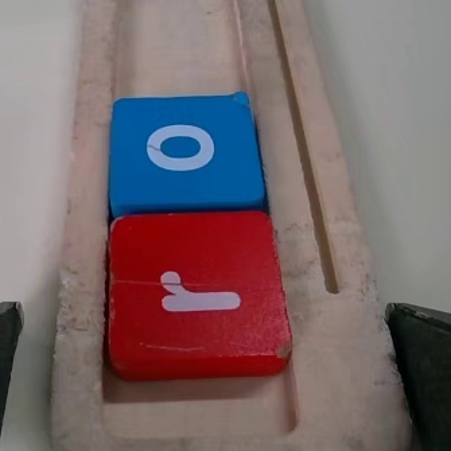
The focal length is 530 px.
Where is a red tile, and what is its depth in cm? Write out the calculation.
Location: (197, 299)
Endpoints: (109, 298), (281, 292)
Size in the image = √((281 - 109)² + (298 - 292)²) = 172 px
Actual size ≈ 2.9 cm
Depth = focal length · actual size / size in the image = 530 · 2.9 / 172 = 8.9 cm
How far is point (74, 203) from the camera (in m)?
0.10
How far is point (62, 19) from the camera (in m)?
0.14
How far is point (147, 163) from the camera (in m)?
0.10
